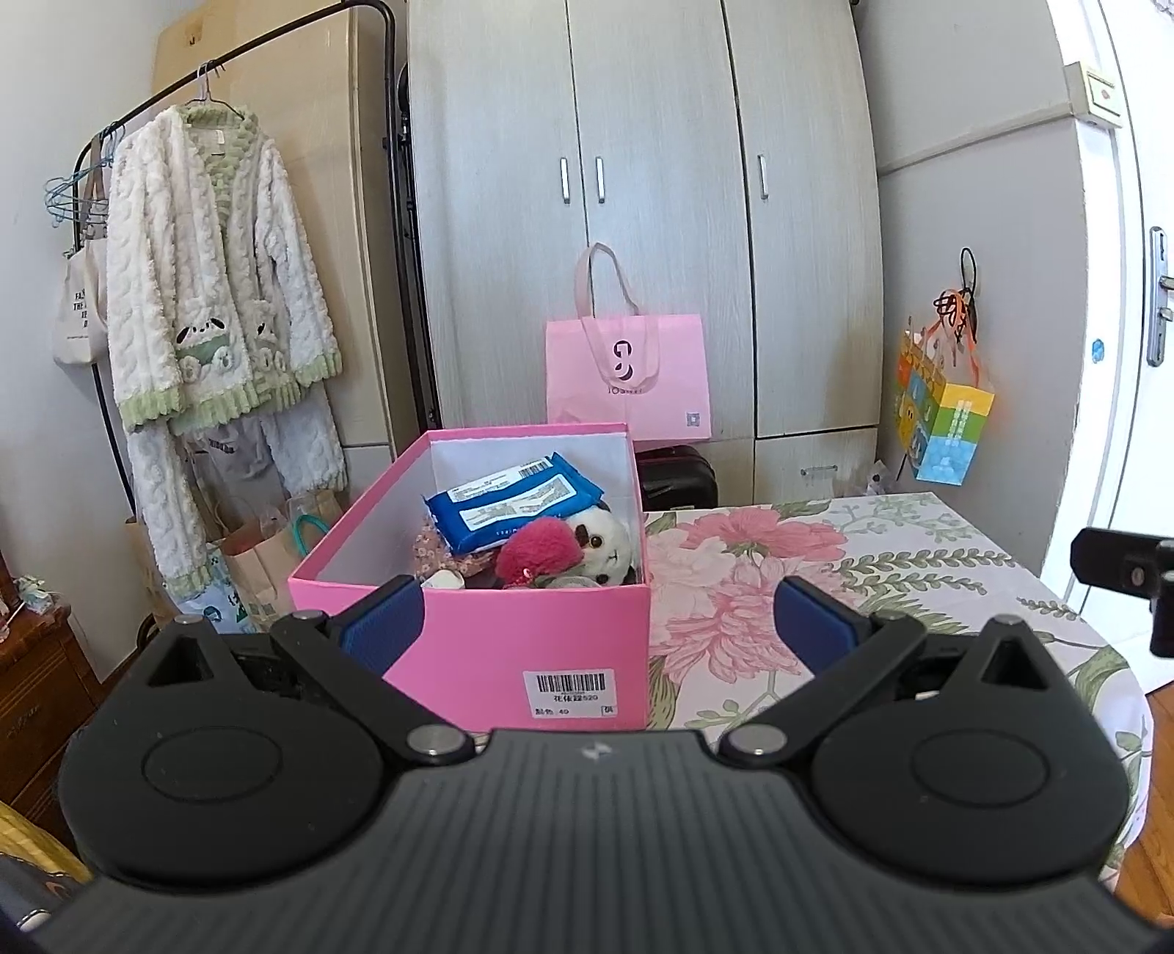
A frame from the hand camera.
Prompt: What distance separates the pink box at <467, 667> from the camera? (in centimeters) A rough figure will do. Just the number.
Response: 28

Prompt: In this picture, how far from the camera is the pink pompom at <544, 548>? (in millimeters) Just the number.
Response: 370

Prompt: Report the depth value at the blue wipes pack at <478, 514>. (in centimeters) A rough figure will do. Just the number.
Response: 41

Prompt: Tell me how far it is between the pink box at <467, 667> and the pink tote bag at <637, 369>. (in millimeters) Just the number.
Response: 840

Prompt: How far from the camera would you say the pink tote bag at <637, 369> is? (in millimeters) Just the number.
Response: 1056

